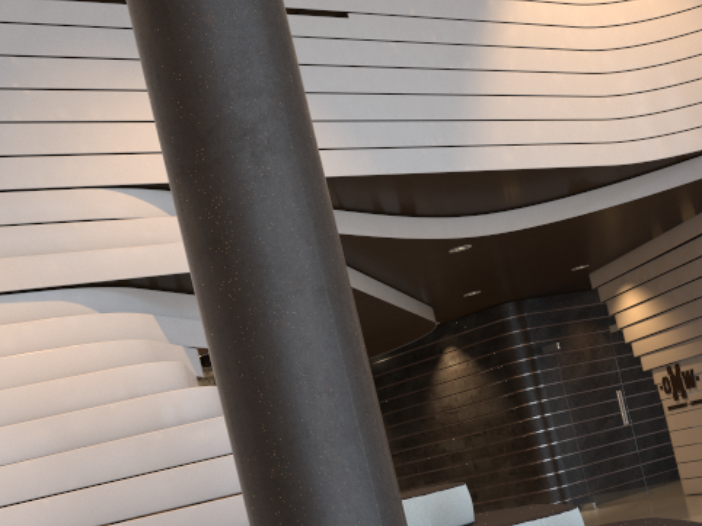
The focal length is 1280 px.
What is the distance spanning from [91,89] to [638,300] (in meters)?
8.53

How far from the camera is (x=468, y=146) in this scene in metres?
9.16

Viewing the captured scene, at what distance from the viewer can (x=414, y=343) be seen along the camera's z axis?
17150 millimetres

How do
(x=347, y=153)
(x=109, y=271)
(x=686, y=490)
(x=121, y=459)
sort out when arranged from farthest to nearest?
1. (x=686, y=490)
2. (x=347, y=153)
3. (x=109, y=271)
4. (x=121, y=459)

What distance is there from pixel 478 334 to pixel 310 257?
13.4 metres

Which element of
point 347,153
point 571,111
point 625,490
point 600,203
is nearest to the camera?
point 347,153

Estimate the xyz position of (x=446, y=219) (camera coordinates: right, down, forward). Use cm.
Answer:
(75, -33, 1045)

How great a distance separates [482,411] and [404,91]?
817cm

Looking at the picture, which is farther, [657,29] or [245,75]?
[657,29]

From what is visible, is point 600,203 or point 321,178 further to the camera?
point 600,203

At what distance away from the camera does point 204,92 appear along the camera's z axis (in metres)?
3.08

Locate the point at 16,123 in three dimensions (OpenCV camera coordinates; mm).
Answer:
(-1755, -727, 6859)

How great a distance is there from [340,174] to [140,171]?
4.86 feet

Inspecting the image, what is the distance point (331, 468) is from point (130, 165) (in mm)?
4547

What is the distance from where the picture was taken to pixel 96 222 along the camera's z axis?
697 cm

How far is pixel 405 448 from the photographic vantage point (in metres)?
17.4

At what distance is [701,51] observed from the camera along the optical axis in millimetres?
10533

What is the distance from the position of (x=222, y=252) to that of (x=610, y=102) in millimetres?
7700

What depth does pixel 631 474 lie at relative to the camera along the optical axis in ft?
49.7

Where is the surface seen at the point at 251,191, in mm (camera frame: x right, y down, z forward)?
(-232, -162, 3036)

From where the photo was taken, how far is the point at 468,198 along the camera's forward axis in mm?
10021

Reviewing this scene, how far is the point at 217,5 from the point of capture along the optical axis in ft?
10.2

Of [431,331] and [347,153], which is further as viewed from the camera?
[431,331]
